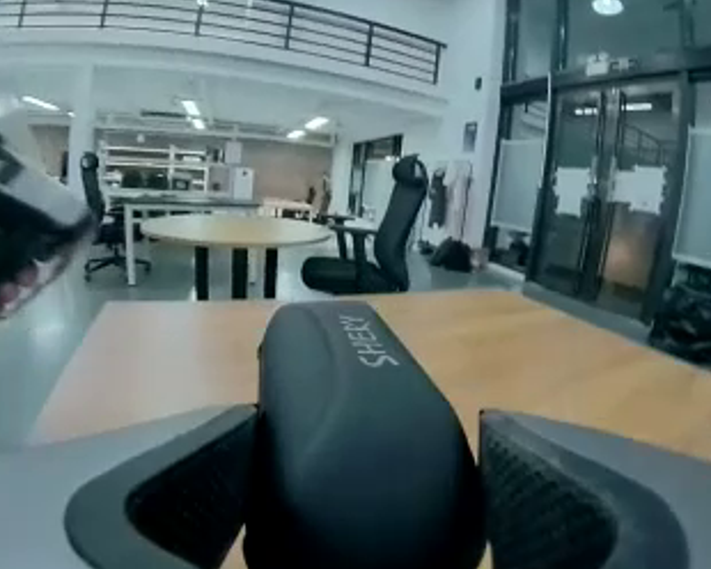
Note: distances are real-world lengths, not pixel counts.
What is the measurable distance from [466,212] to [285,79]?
2758mm

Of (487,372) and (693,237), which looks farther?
(693,237)

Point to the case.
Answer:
(354, 448)

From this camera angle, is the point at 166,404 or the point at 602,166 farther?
the point at 602,166

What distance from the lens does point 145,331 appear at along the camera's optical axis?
49.0 cm

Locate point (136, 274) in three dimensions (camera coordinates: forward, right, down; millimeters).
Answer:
(2970, -2047, -55)

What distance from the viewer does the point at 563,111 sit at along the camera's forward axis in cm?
316.2

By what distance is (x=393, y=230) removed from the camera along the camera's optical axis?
1682mm

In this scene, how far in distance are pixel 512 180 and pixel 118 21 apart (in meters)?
5.049

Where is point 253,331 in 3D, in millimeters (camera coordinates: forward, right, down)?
(553, -164, 77)

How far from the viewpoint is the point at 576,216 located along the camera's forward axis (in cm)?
322.9

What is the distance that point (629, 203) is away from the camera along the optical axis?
105.96 inches

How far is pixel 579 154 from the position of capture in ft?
10.154

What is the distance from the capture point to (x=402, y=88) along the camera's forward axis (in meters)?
4.024

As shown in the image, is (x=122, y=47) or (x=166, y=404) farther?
(x=122, y=47)

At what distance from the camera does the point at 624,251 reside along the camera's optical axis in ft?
9.172

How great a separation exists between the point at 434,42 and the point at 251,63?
8.132 feet

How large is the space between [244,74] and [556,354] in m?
4.131
